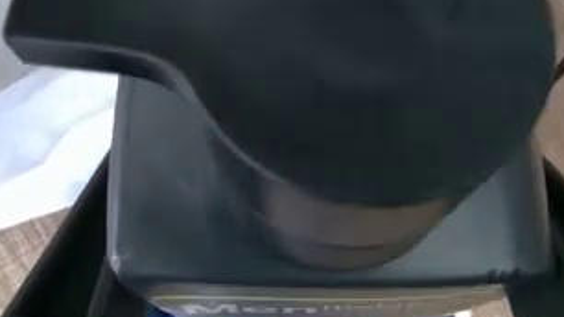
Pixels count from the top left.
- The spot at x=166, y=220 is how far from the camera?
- 3.0 inches.
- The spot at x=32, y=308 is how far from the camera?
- 3.2 inches.
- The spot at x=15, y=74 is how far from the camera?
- 8.5 inches.
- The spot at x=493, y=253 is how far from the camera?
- 3.2 inches.
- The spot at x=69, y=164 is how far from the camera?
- 7.5 inches.
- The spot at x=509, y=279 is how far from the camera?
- 3.2 inches.
